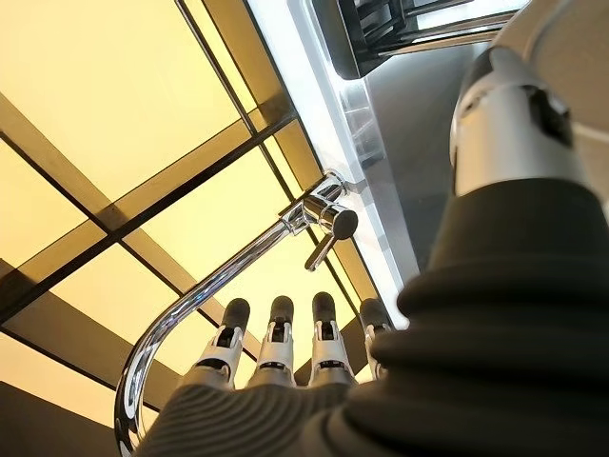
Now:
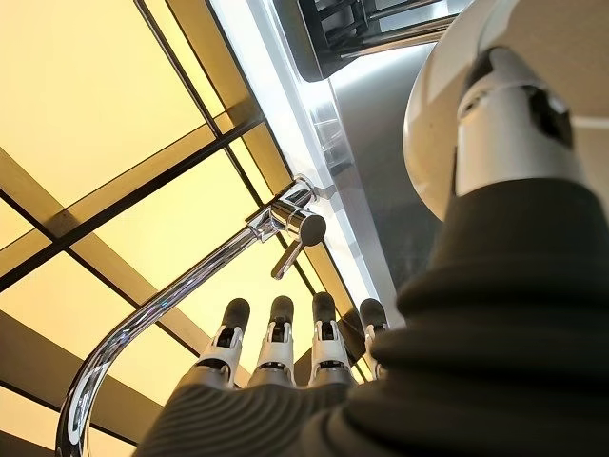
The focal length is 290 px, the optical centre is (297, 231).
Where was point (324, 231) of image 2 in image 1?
[356, 225]
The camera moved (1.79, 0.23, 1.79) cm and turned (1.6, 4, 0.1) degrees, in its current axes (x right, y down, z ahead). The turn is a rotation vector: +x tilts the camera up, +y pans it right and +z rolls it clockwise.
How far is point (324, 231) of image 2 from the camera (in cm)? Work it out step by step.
Match in image 1: (356, 225)
Lens distortion: small
Corrected for the turn = (356, 225) rotated by (-1.6, -4, -0.1) degrees = (335, 233)
Shift in x = 335 - 324 = 11 px
Pixels from centre = 335 - 297 = 38 px
Depth = (focal length × move right - pixels from centre × move ahead) / shift = (290 × 1.79 - 38 × 1.79) / 11 = (519.1 - 68.02) / 11 = 451.08 / 11 = 41.0 cm
